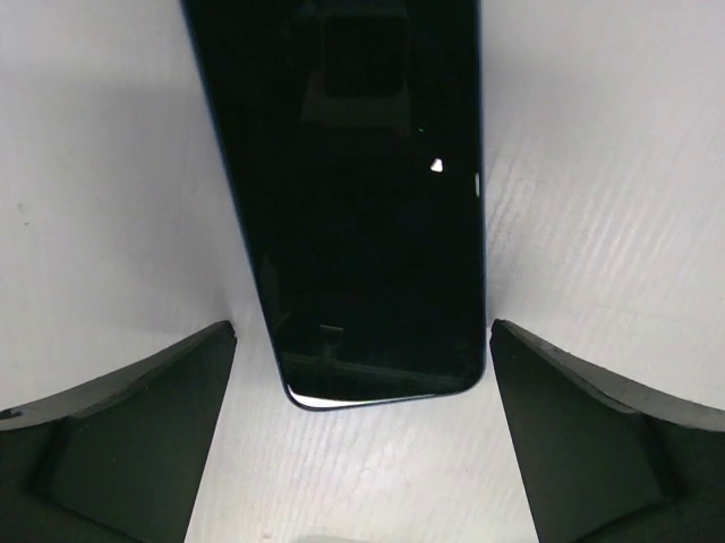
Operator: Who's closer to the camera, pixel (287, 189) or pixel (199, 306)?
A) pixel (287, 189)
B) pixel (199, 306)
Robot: A) pixel (287, 189)
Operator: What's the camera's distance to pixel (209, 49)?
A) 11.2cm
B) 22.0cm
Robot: A) 11.2cm
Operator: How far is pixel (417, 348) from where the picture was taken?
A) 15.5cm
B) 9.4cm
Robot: A) 15.5cm
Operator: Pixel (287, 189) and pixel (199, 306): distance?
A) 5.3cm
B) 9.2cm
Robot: A) 5.3cm
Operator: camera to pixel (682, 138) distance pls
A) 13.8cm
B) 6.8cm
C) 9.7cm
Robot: A) 13.8cm
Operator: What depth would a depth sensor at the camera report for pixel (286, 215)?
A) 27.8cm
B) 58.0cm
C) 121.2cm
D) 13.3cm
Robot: D) 13.3cm
